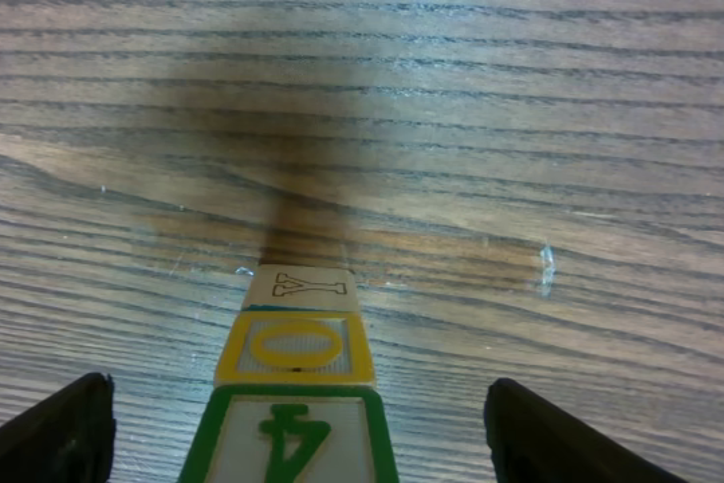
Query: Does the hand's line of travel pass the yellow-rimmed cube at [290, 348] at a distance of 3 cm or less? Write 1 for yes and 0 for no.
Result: 1
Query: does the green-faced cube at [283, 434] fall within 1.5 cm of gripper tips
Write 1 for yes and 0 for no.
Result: 0
